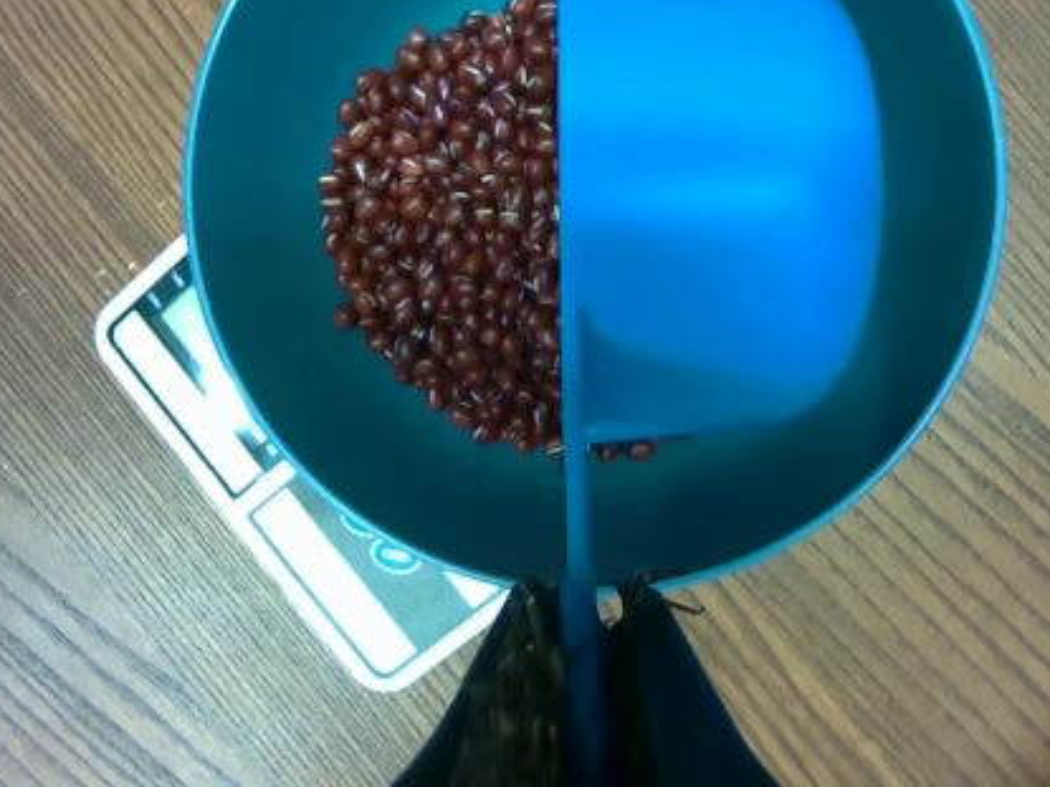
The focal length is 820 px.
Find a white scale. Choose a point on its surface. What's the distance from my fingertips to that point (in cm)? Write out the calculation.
Where the fingertips would meet: pixel (608, 628), depth ≈ 9.5 cm
White scale: pixel (390, 608), depth ≈ 25.5 cm
Forward = object depth − fingertip depth = 25.5 − 9.5 = 16.0 cm
Right of the fingertips ≈ -6.8 cm
Down from the fingertips ≈ 5.3 cm
Straight-line distance = √(forward² + right² + down²) = √(16.0² + (-6.8)² + 5.3²) = 18.2 cm
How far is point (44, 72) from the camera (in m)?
0.274
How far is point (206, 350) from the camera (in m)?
0.256
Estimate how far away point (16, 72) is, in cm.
27.4
